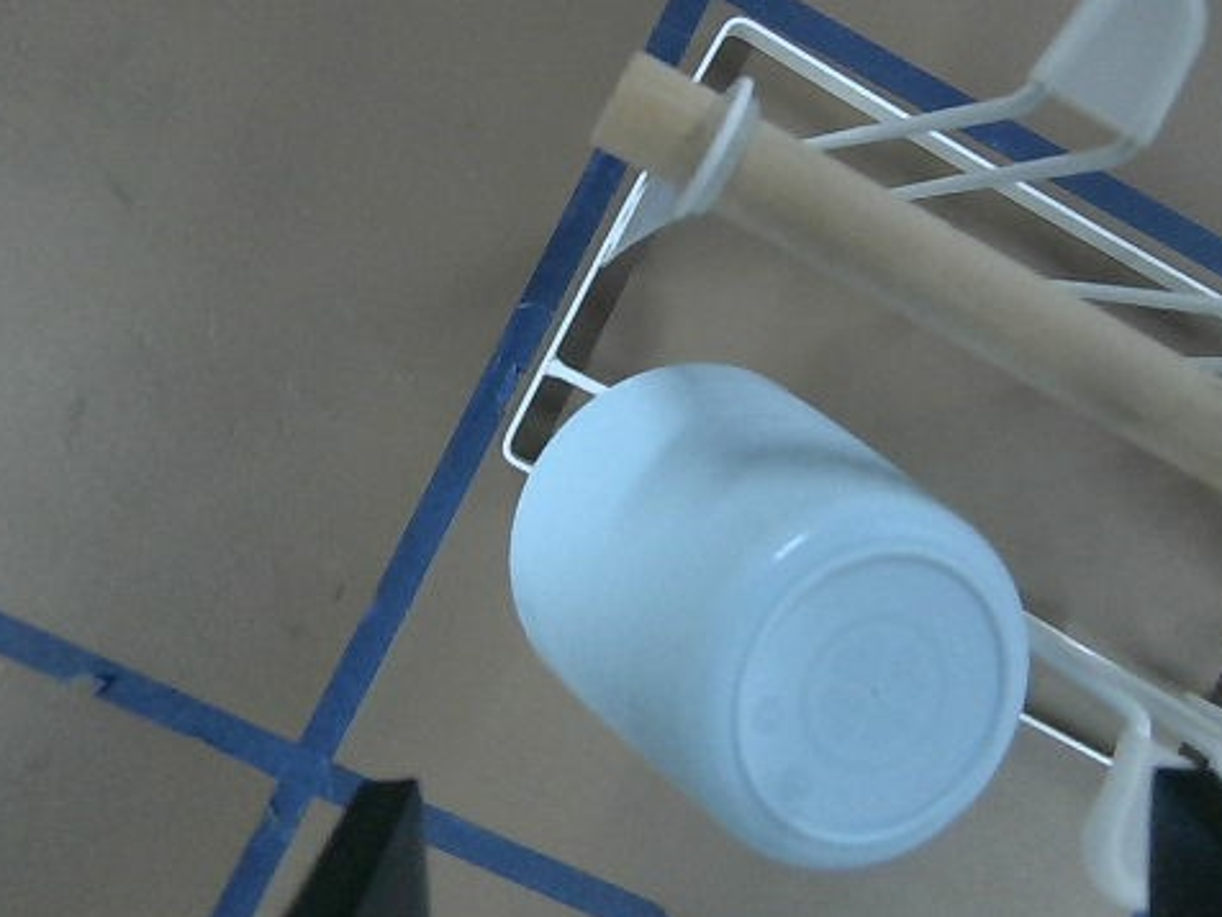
**Question:** Across, is the cup at (x=791, y=628) bigger than 2 centimeters? Yes or no?
**Answer:** Yes

**Question:** what depth is the cup at (x=791, y=628) at
**Answer:** 17 centimeters

